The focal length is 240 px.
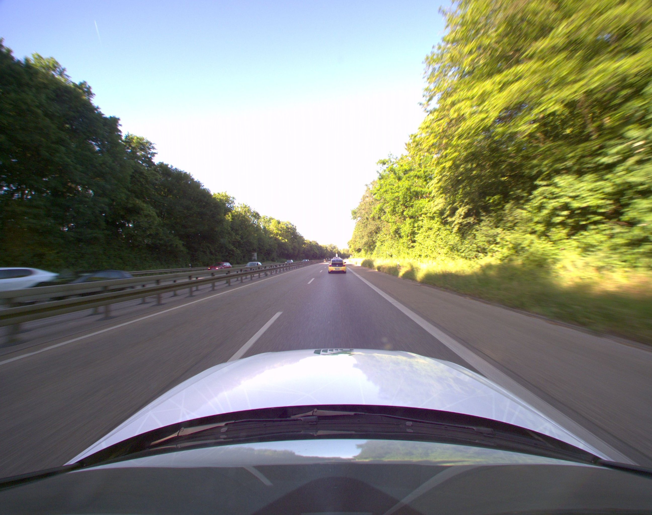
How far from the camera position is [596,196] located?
778cm

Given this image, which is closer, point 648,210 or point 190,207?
point 648,210

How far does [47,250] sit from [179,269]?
1251cm

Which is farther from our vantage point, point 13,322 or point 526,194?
point 526,194

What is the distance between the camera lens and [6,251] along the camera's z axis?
18.1m

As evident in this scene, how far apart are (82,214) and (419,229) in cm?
3153

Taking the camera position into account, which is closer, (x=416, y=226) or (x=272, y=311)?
(x=272, y=311)

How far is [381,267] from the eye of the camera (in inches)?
1040

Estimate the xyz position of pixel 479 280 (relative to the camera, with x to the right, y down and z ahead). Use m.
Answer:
(5.67, 0.89, 9.27)

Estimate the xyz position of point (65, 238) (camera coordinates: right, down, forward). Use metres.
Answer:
(-23.08, -1.54, 21.24)

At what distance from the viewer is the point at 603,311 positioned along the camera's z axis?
478 cm

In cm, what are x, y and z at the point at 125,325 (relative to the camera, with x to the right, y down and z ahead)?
(-489, 163, 581)

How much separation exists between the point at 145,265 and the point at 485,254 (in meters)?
35.3

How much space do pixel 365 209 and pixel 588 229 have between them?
44.4m

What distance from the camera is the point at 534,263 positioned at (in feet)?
33.1

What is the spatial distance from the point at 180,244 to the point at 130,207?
24.6 ft

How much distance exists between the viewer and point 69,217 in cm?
2130

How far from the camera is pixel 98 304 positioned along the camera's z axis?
621 cm

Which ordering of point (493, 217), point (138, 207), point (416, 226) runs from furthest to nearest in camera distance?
point (138, 207), point (416, 226), point (493, 217)

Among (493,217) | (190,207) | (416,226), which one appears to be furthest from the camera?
(190,207)

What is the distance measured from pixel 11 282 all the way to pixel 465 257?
2348 cm

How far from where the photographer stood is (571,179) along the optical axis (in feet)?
27.3

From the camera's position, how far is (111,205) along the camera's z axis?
2619 cm
